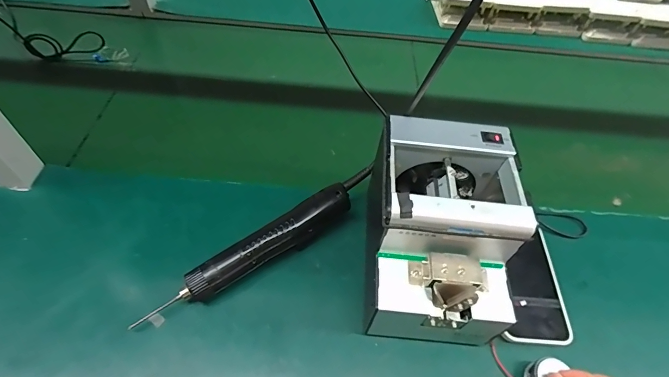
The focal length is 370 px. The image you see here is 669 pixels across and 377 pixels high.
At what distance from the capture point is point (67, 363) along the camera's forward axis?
0.353 m

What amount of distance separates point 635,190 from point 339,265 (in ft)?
1.530

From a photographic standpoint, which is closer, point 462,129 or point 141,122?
point 462,129

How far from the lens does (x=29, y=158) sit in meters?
0.459

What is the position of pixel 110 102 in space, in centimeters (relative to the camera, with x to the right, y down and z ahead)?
(-35.5, -13.6, 58.8)

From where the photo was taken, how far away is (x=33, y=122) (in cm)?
57.6

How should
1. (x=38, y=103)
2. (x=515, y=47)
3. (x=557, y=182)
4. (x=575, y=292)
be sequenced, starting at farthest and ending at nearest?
(x=515, y=47) → (x=38, y=103) → (x=557, y=182) → (x=575, y=292)

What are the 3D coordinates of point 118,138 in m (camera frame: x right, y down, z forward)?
(-0.330, -0.077, 0.567)

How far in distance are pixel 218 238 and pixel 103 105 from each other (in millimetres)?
322

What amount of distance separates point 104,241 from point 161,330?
133 mm

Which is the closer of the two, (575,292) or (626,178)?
(575,292)

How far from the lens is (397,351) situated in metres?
0.378

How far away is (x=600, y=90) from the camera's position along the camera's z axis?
2.651 feet

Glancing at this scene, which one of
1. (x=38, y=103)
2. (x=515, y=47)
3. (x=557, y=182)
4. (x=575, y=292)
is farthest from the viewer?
(x=515, y=47)

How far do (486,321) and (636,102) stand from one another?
29.53 inches

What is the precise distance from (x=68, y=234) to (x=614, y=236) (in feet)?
2.209

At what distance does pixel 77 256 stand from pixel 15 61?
17.13 inches

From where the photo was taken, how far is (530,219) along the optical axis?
1.025 feet

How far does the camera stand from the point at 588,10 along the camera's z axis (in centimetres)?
76.1

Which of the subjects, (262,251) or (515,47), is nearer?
(262,251)

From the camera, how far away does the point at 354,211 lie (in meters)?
0.479

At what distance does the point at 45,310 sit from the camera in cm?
37.9

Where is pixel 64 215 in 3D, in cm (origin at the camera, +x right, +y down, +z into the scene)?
(-32.4, 3.2, 44.5)
